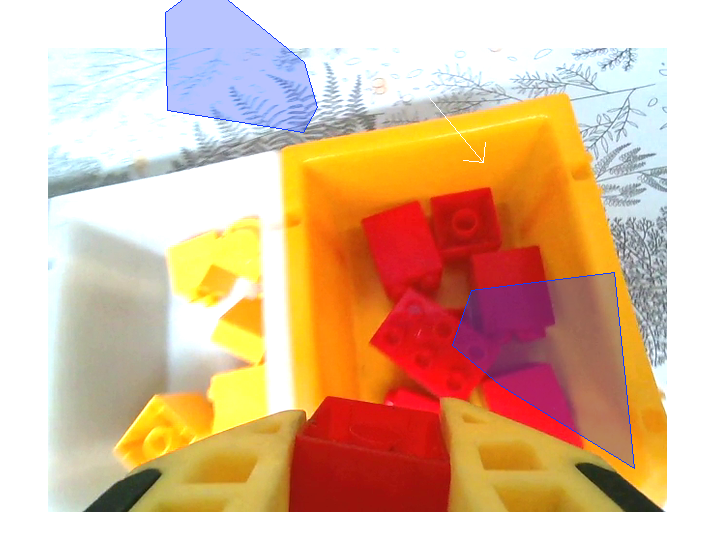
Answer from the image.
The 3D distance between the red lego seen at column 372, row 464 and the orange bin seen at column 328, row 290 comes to 11 cm.
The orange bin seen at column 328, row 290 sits 17 cm from the camera.
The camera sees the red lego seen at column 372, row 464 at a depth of 7 cm.
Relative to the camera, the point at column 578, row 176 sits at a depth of 14 cm.
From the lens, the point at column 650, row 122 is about 22 cm away.
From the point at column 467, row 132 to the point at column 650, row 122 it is 14 cm.
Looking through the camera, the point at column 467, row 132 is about 15 cm away.
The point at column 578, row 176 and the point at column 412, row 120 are 13 cm apart.
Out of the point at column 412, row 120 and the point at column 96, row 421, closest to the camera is the point at column 96, row 421.
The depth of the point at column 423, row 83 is 25 cm.
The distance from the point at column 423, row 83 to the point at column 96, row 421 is 27 cm.
